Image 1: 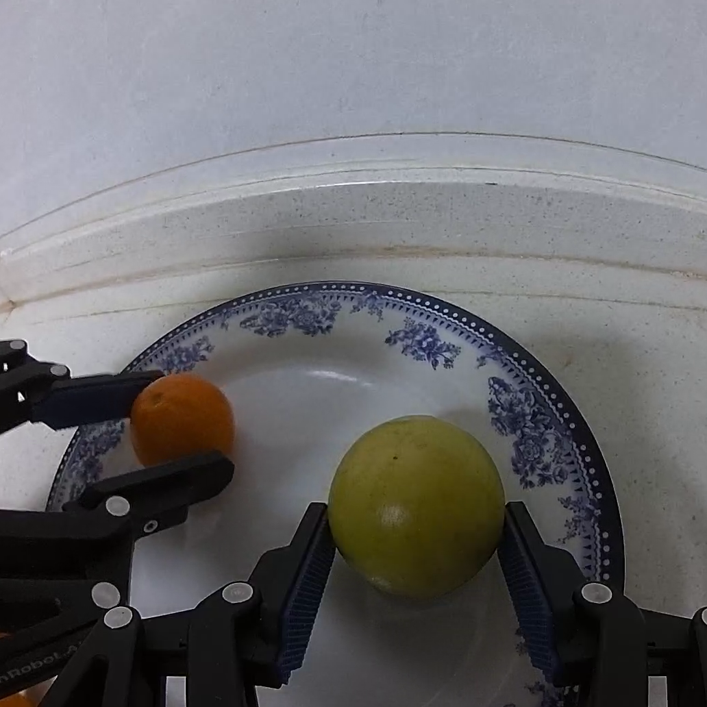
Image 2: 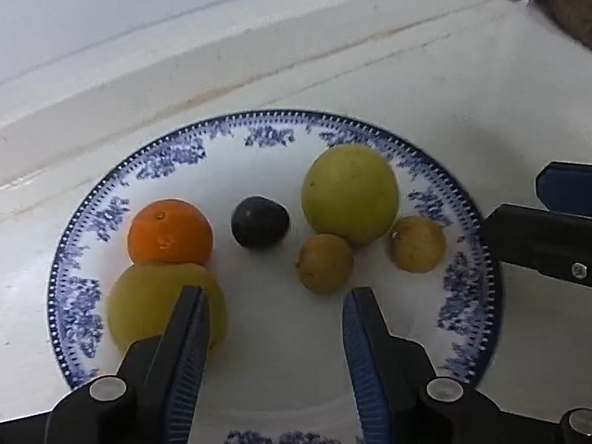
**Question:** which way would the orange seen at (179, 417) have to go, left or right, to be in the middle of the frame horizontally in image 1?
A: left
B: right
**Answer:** B

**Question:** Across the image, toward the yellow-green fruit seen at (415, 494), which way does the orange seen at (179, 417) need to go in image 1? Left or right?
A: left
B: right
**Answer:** B

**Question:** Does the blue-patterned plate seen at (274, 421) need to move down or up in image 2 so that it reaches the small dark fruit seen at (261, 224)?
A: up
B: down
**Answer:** A

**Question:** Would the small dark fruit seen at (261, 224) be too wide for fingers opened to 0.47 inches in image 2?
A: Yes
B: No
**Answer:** A

